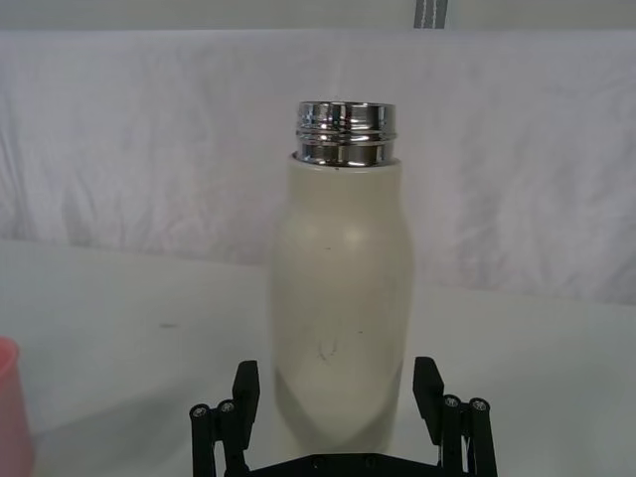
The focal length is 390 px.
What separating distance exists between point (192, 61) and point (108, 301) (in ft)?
1.089

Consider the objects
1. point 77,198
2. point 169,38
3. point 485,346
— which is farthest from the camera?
point 77,198

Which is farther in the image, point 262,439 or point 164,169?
point 164,169

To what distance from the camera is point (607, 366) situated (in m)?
0.357

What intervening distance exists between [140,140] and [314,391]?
0.541m

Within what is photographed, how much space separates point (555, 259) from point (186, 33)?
585mm

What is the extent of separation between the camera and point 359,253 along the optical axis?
0.478ft

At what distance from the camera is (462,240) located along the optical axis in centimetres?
54.1

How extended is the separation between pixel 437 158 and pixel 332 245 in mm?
410

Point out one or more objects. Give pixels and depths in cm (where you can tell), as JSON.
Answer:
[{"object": "cup lid", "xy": [11, 407]}, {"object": "thermos", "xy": [343, 307], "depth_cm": 14.9}]

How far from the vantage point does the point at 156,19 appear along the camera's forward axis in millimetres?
753

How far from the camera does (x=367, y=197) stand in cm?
14.8

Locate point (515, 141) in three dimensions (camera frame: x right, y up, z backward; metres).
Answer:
(0.243, 0.129, -0.487)

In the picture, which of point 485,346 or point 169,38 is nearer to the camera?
point 485,346

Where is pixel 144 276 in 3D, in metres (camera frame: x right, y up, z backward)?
(-0.230, -0.042, -0.508)

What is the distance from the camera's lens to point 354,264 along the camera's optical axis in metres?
0.145

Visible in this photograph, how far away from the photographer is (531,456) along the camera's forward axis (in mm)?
266

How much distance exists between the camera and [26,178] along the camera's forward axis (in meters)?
0.642
